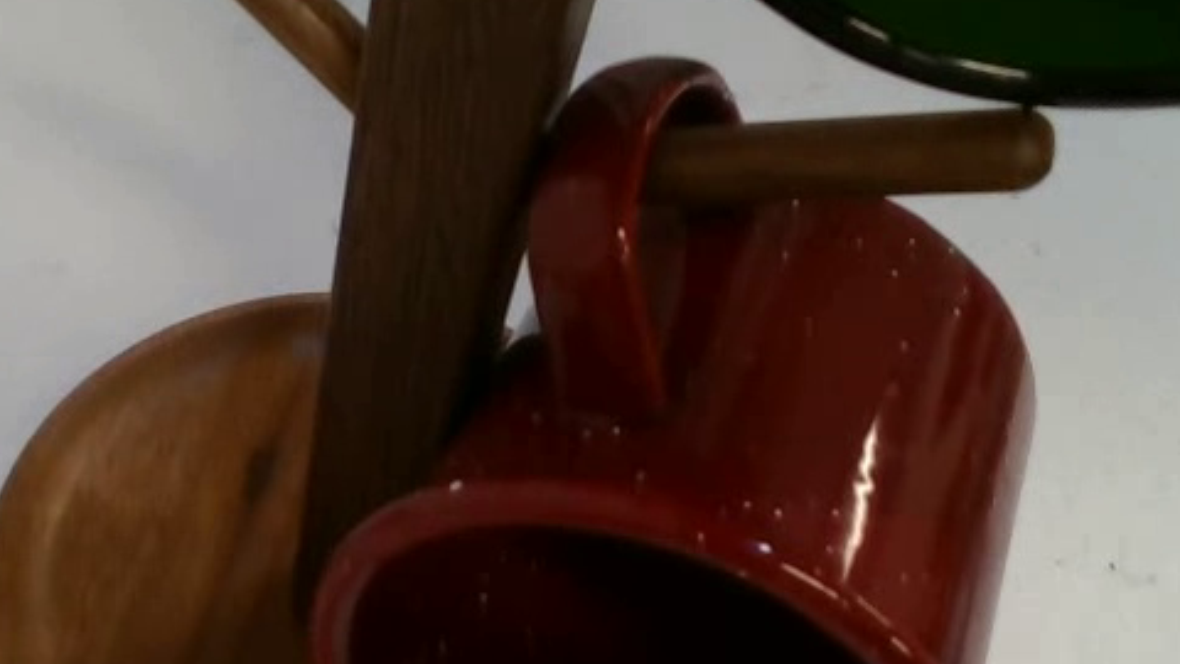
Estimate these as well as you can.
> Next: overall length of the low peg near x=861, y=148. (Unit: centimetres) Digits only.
4.8
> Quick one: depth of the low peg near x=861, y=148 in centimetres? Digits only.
17.4
